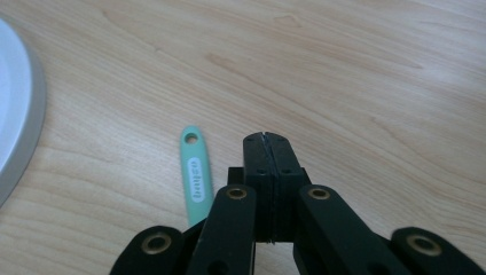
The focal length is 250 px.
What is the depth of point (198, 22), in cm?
18.8
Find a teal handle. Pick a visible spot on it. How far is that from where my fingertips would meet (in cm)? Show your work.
Where the fingertips would meet: pixel (262, 151), depth: about 11.2 cm
Teal handle: pixel (195, 159), depth: about 13.9 cm
Forward = object depth - fingertip depth = 13.9 - 11.2 = 2.7 cm
Right of the fingertips: about -3.5 cm
Down from the fingertips: about 0.6 cm
Total distance = sqrt(forward^2 + right^2 + down^2) = sqrt(2.7^2 + (-3.5)^2 + 0.6^2) = 4.5 cm
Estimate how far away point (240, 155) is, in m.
0.147
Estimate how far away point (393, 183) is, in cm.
14.3
